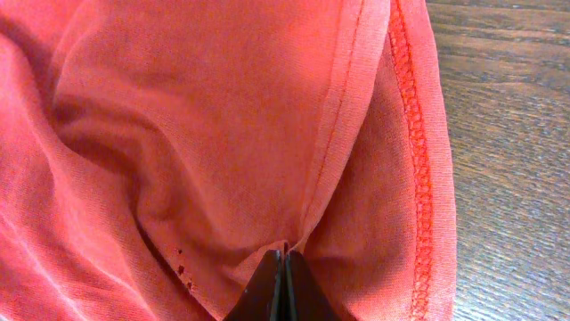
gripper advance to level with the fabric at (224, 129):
4.1 cm
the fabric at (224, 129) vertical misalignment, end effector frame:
up: 3.3 cm
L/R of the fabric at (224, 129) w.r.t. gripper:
left
